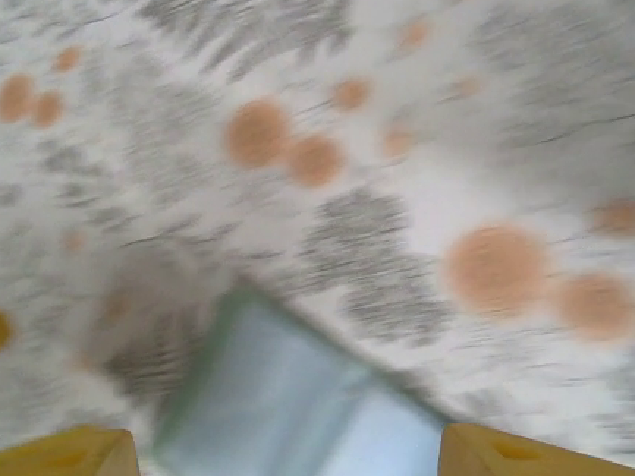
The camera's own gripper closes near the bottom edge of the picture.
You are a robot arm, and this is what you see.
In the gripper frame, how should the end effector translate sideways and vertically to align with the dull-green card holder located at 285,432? right: 0.2 cm, down: 13.2 cm
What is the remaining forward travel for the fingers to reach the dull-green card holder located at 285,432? 14.1 cm
